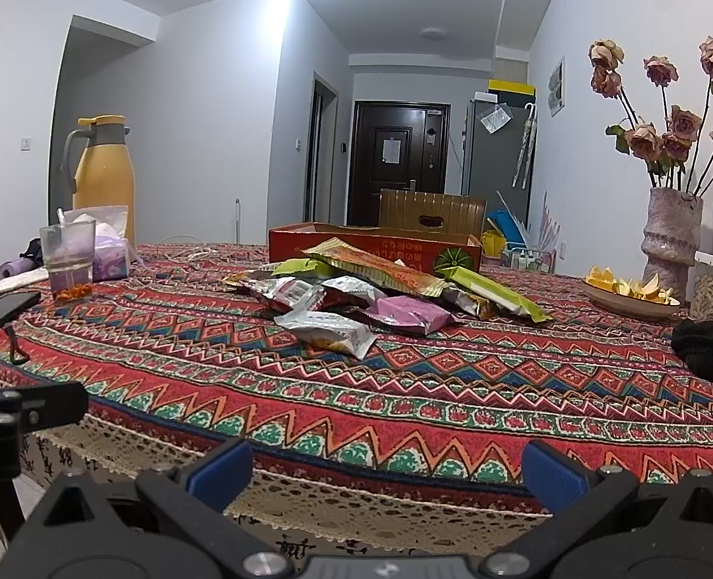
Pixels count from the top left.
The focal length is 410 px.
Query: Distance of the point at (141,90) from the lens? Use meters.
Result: 3.078
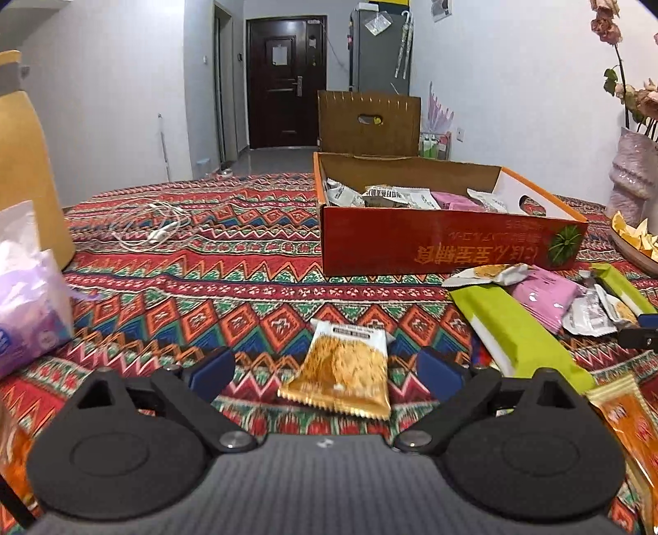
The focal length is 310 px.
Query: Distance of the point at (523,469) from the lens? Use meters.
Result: 0.041
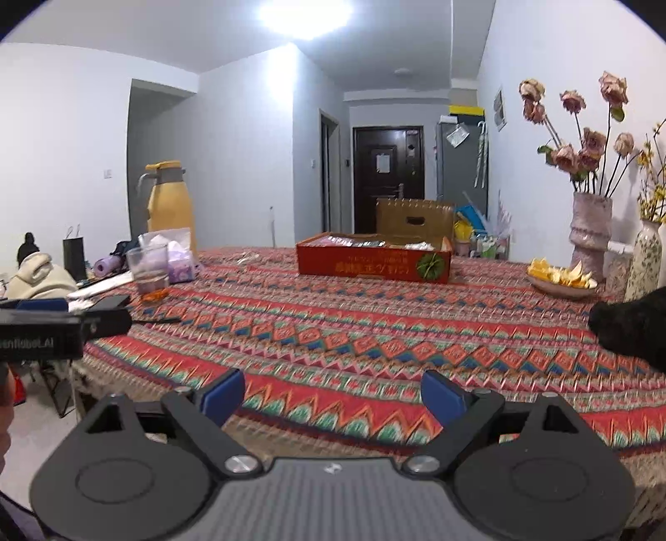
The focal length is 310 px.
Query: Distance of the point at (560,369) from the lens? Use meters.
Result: 0.271
